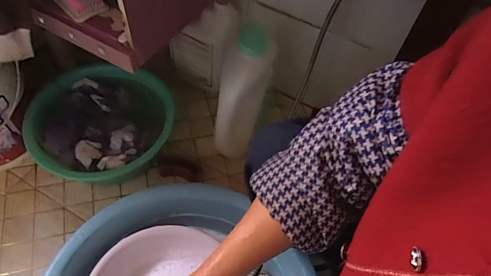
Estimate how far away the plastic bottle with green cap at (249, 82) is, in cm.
82.4
